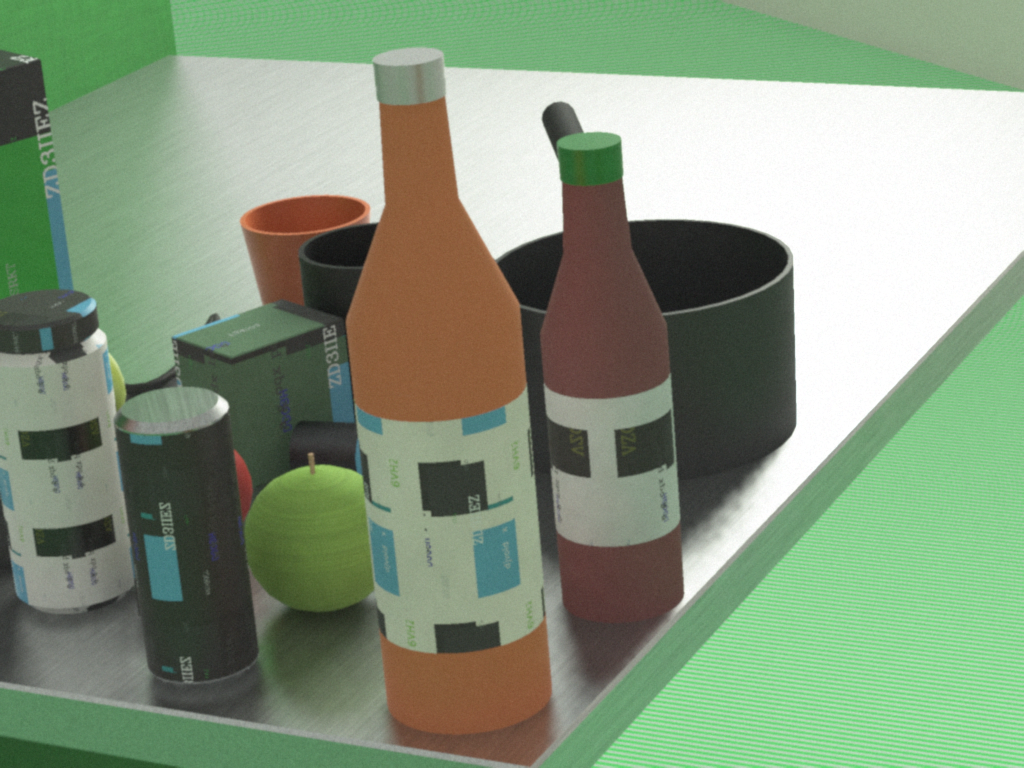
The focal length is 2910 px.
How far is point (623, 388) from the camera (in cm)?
135.2
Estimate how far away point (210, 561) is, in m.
1.341
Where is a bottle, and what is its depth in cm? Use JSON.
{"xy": [444, 436], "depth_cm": 124.8}
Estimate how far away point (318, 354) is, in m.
1.600
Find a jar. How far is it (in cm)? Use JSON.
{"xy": [60, 455], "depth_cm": 141.9}
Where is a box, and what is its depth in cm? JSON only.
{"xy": [270, 377], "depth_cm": 158.2}
